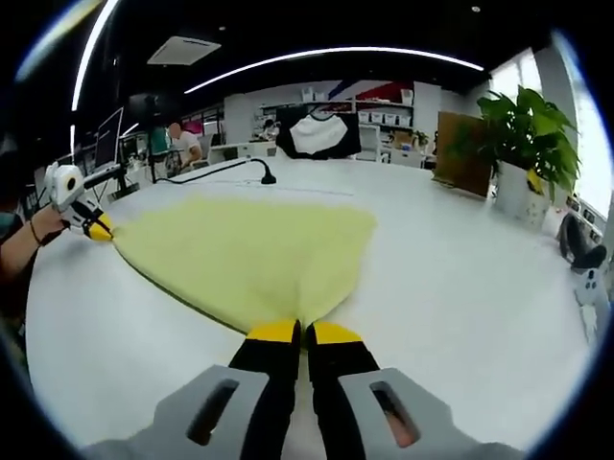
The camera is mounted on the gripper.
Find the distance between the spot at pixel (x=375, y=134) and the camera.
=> Approximately 194.1 cm.
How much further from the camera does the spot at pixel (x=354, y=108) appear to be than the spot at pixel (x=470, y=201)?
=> Approximately 380.3 cm.
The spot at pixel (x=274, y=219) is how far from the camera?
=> Approximately 27.2 cm.
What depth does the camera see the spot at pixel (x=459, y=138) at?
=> Approximately 46.6 cm.
